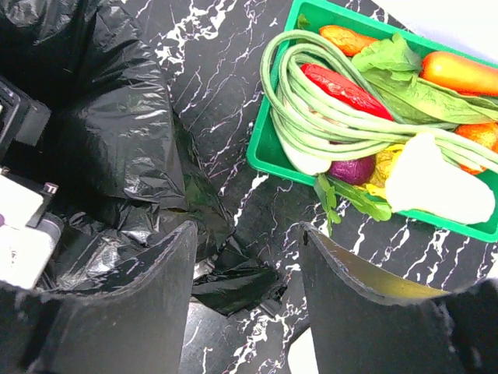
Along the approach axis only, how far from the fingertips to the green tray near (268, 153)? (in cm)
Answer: 24.9 cm
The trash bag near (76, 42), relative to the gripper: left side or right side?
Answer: left
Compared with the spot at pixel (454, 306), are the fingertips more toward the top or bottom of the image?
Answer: top
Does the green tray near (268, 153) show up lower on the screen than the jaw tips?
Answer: no
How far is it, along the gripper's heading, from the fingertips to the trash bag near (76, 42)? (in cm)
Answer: 10.3 cm
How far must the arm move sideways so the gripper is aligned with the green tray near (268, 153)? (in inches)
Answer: right by 1.1 in
